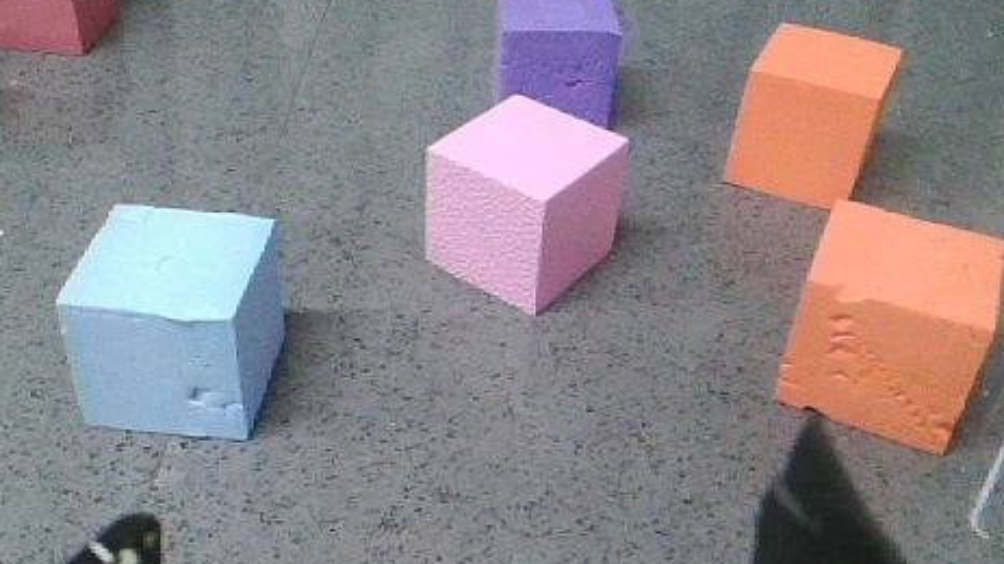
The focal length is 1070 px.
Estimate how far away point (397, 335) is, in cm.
43.9
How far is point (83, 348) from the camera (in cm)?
37.0
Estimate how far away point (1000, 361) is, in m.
0.435
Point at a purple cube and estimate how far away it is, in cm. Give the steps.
Position in the image: (558, 29)
Edges: (496, 51), (618, 57)
Size in the image = sqrt((618 - 496)**2 + (57 - 51)**2) = 122 px
Actual size ~ 6.1 cm
Depth = focal length * actual size / size in the image = 1070 * 6.1 / 122 = 53.5 cm
